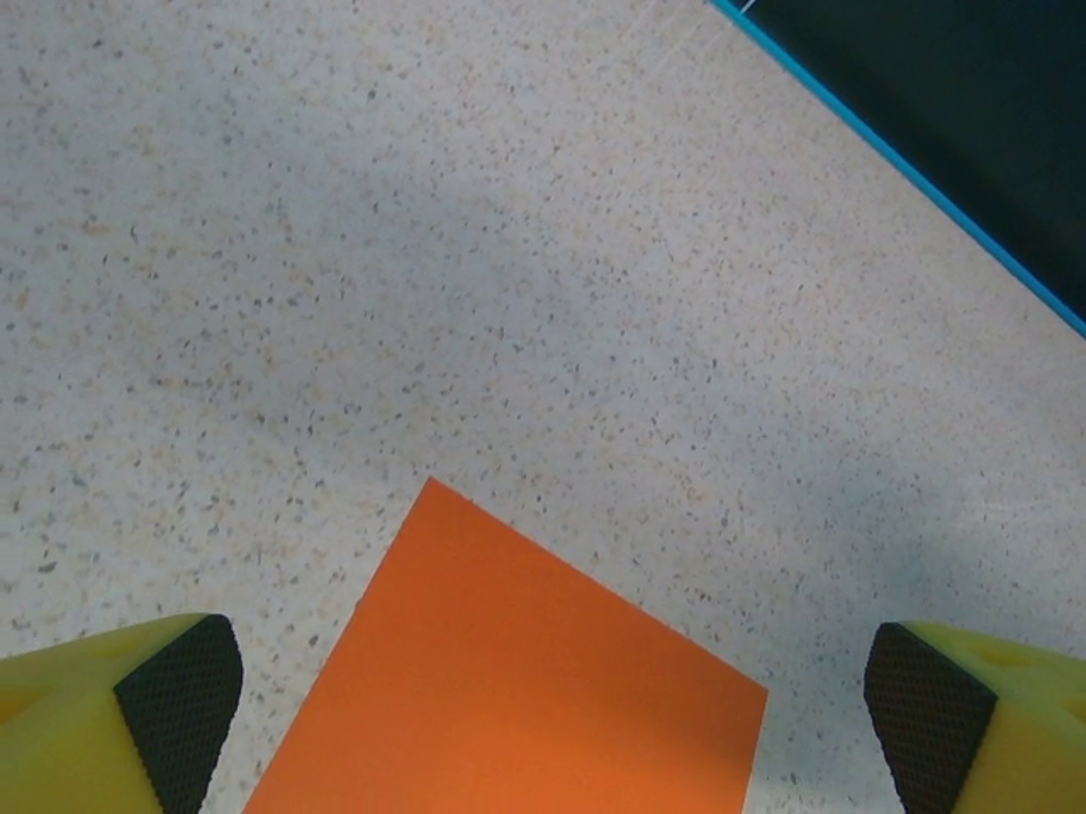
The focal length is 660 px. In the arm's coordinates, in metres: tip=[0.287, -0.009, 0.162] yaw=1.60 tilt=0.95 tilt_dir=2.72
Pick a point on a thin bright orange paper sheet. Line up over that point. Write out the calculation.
Thin bright orange paper sheet: at (492, 682)
Where the gripper would land: (315, 646)
Offset right in the picture: about 0.066 m
Offset up in the picture: about -0.012 m
Picture right, in the arm's axes = (cos(yaw), sin(yaw)) = (cos(1.60), sin(1.60)) = (-0.029, 1.000)
Picture up, in the arm's axes = (-sin(yaw), cos(yaw)) = (-1.000, -0.029)
Move = offset right * picture right + offset up * picture up = 0.066 * (-0.029, 1.000) + (-0.012) * (-1.000, -0.029) = (0.010, 0.066) m
Goal = tip + move = (0.287, -0.009) + (0.010, 0.066) = (0.297, 0.057) m
Distance to move = sqrt(0.010^2 + 0.066^2) = 0.067 m
Lined up before moving (within 0.02 m)? 0.067 >= 0.02, so no
